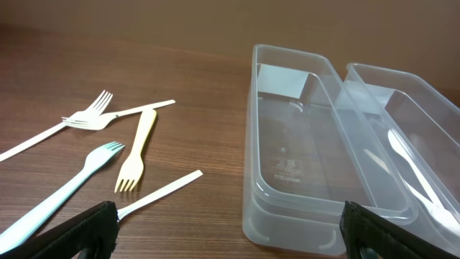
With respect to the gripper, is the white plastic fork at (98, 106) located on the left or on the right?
left
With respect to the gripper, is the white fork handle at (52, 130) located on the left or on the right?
left
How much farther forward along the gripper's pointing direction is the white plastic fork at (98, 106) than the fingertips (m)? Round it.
0.27
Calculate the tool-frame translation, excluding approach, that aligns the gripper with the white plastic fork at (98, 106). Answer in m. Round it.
left by 0.21, down by 0.05
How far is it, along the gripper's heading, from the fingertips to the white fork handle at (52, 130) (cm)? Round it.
21
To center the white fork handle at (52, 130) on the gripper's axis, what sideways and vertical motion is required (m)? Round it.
left by 0.24, down by 0.07
